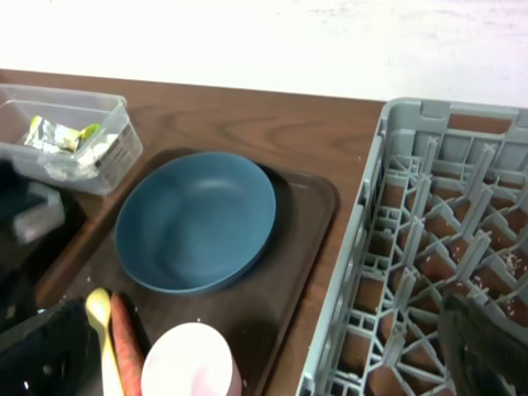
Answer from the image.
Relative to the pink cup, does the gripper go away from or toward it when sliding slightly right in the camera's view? Away from.
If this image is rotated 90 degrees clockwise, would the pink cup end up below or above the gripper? Above.
